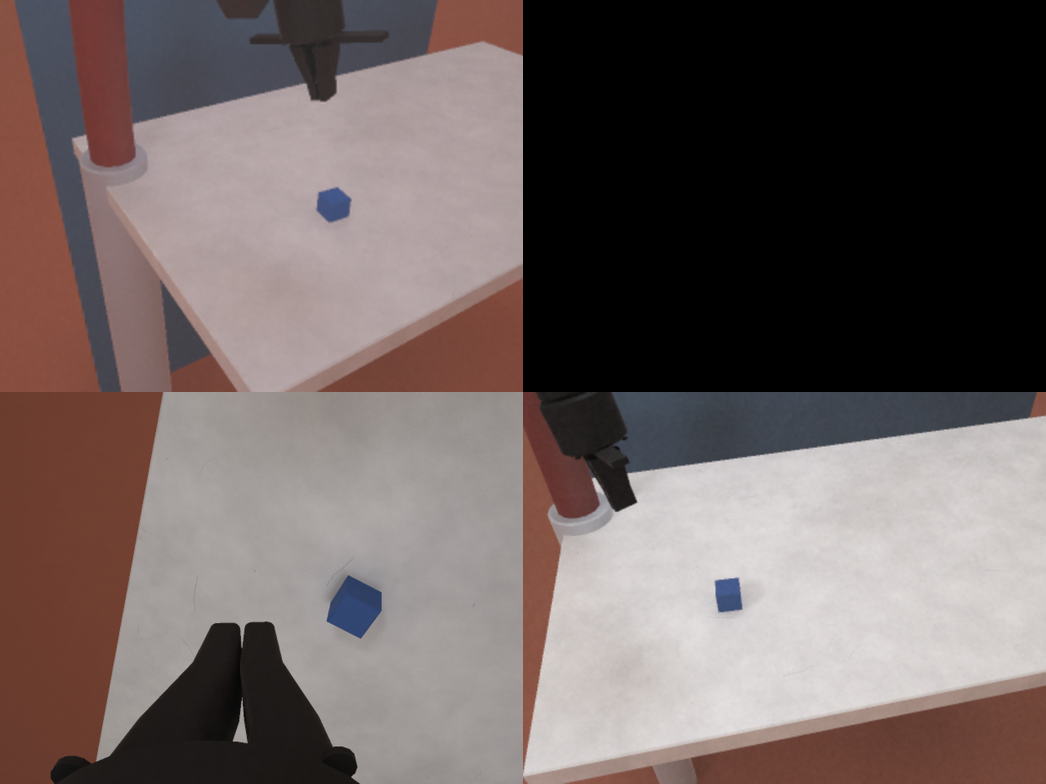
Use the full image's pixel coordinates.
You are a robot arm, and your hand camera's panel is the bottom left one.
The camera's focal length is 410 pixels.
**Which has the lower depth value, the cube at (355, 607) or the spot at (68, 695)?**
the cube at (355, 607)

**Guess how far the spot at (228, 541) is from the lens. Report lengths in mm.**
around 323 mm

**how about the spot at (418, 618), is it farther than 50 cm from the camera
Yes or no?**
no

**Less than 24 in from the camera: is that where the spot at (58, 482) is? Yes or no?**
no

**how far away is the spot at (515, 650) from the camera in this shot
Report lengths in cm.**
around 30.5 cm

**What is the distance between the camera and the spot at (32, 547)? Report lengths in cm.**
around 148.7 cm

